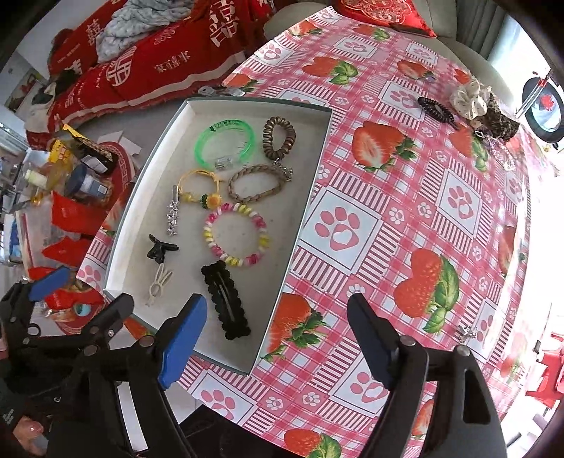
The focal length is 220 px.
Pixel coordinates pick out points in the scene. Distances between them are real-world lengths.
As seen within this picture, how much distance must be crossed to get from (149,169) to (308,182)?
8.01 inches

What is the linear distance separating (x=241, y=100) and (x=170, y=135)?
11.0cm

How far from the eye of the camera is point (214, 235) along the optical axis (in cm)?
22.9

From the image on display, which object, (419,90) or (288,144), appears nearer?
(288,144)

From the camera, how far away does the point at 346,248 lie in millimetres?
212

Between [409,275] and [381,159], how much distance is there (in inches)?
5.43

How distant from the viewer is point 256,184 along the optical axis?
23.4 cm

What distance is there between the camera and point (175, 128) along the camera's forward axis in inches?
10.00

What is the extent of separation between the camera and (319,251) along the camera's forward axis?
0.216m

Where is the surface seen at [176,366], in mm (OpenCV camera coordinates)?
(-41, 52, 72)

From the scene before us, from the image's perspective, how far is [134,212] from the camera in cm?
23.7

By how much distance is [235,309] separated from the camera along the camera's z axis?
208mm

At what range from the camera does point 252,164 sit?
0.239 meters

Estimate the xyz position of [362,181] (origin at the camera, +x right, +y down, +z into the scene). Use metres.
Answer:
(0.097, -0.066, 0.223)

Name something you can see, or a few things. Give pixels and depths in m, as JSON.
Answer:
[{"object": "table", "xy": [388, 211], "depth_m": 0.212}]

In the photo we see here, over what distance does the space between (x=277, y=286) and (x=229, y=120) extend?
213 millimetres

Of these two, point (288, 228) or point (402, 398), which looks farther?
point (288, 228)

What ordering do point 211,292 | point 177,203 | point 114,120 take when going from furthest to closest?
1. point 114,120
2. point 177,203
3. point 211,292
